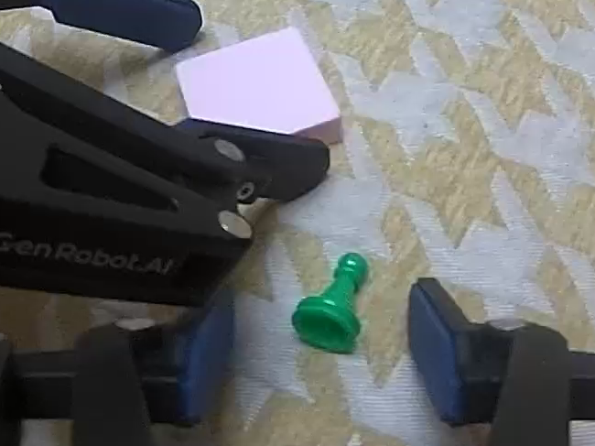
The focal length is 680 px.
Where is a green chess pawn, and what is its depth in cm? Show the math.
Pixel: (328, 305)
Edge pixels: (322, 351), (334, 265)
Apparent size = sqrt((334 - 322)^2 + (351 - 265)^2) = 87 px
Actual size ≈ 2.2 cm
Depth = focal length * actual size / apparent size = 680 * 2.2 / 87 = 17.2 cm
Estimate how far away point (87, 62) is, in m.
0.232
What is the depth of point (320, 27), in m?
0.234
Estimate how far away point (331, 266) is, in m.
0.180
